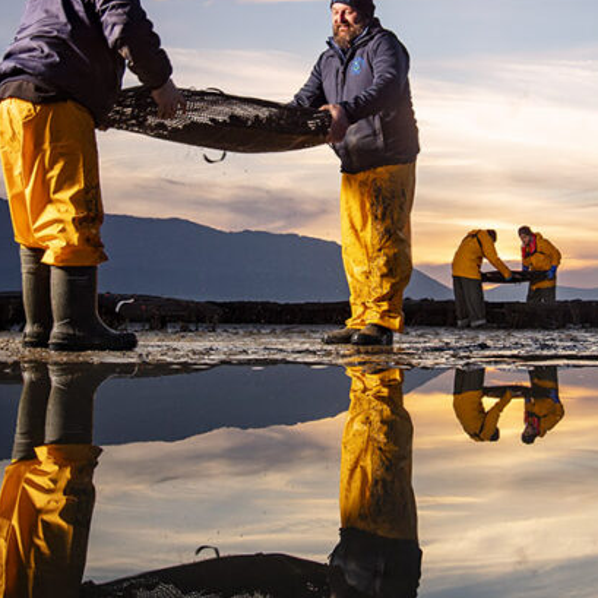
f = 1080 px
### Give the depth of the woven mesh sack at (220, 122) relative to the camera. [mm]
4815

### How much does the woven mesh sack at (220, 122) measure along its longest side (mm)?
975

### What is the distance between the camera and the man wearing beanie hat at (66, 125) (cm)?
412.7

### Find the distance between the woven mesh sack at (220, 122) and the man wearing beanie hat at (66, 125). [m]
0.831

